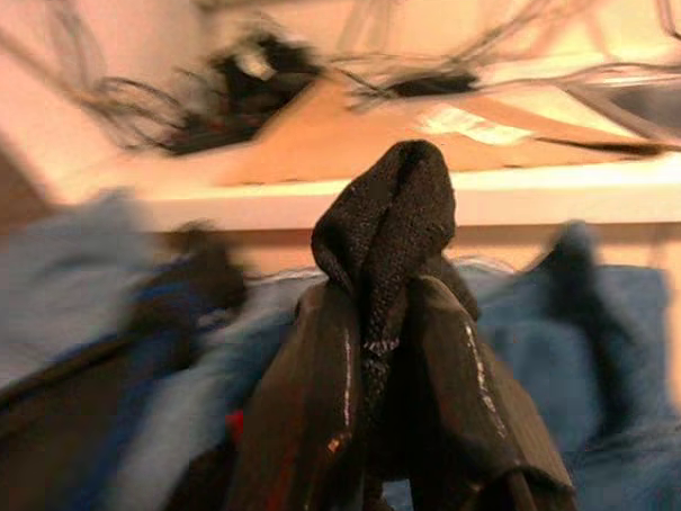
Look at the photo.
[INFO] the spot at <521, 212> depth estimate: 0.370 m
[INFO] depth to the black knitted cloth at <391, 208>: 0.092 m
[INFO] shallower of the spot at <406, 57> and the spot at <403, 257>: The spot at <403, 257>
[INFO] farther from lens, the spot at <230, 96> or the spot at <587, 119>: The spot at <230, 96>
[INFO] distance from camera to the spot at <463, 144>: 0.458 m
[INFO] straight-line distance the spot at <321, 177> to the black knitted cloth at <391, 208>: 0.337 m
